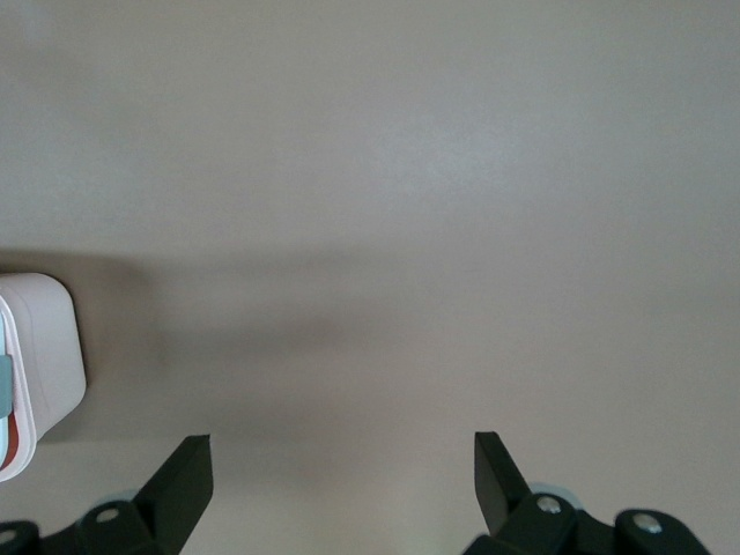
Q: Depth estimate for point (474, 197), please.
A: 56 cm
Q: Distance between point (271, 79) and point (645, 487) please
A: 75 cm
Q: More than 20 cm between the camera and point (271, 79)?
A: Yes
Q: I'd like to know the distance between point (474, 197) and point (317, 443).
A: 40 cm
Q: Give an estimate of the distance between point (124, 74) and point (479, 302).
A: 53 cm
